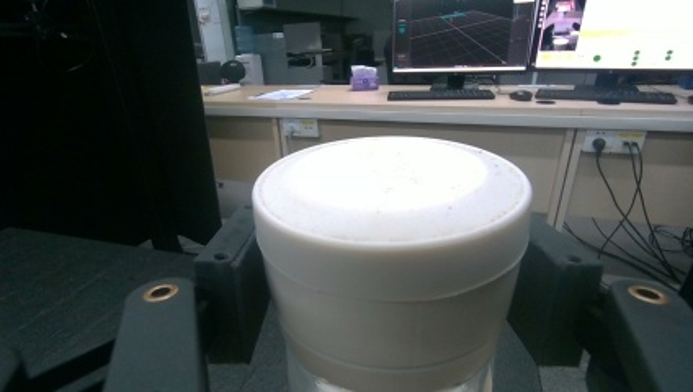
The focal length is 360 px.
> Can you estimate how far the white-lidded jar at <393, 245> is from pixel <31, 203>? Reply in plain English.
Approximately 1.60 metres.
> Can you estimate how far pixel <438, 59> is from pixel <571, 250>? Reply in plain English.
Approximately 1.59 metres.
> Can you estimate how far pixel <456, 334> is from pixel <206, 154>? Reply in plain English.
Approximately 1.41 metres.
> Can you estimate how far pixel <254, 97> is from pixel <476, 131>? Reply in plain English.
Approximately 0.95 metres.
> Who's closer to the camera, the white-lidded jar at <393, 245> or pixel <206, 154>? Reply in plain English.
Should be the white-lidded jar at <393, 245>.
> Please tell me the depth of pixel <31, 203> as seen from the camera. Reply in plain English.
It's roughly 1.22 metres from the lens.
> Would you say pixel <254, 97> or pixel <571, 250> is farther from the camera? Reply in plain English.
Pixel <254, 97> is more distant.
